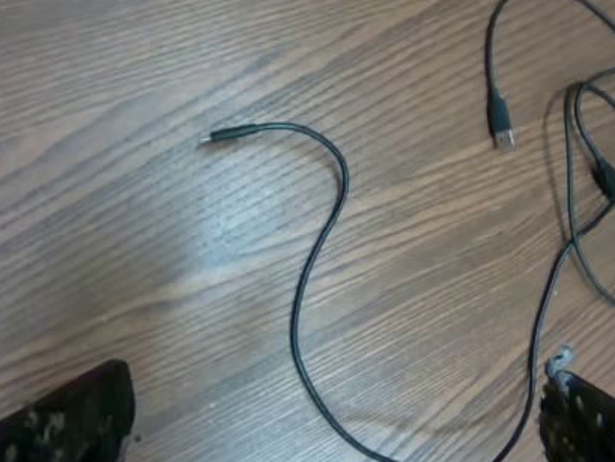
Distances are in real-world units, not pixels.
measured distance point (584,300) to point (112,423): 41.8 cm
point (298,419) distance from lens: 34.2 cm
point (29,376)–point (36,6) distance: 22.6 cm
